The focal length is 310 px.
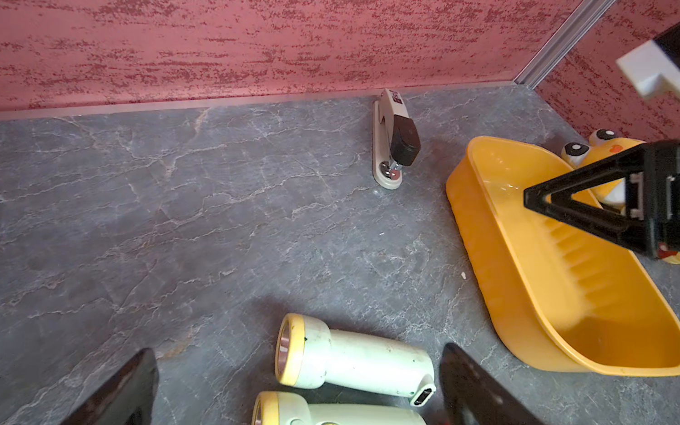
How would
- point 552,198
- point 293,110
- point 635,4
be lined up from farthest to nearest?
point 635,4 > point 293,110 > point 552,198

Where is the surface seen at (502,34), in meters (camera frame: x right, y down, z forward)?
(0.288, -0.302, 0.576)

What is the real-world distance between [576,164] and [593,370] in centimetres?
33.6

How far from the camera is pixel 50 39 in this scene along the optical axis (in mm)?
250

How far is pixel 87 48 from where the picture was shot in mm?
272

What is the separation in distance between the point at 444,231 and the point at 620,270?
0.179 m

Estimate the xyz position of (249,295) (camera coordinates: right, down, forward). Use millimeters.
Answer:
(-81, 67, 266)

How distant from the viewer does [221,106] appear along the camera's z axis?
365mm

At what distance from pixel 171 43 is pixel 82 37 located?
8.3cm

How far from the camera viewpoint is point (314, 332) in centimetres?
22.7

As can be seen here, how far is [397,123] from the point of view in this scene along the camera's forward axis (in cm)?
37.5

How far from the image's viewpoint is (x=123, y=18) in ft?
0.874

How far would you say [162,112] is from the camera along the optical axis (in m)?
0.329

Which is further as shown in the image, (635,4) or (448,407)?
(635,4)

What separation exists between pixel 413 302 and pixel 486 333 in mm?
78

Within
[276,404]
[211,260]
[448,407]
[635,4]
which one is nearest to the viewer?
[448,407]

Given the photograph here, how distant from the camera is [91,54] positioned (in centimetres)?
27.7

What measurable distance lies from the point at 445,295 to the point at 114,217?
33.1 centimetres

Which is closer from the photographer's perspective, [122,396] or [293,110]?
[122,396]

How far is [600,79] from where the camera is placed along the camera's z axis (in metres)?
0.650

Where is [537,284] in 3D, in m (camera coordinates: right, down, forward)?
(0.223, 0.076, 0.397)

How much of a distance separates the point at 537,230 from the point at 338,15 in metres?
0.371

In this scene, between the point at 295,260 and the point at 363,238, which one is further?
the point at 363,238
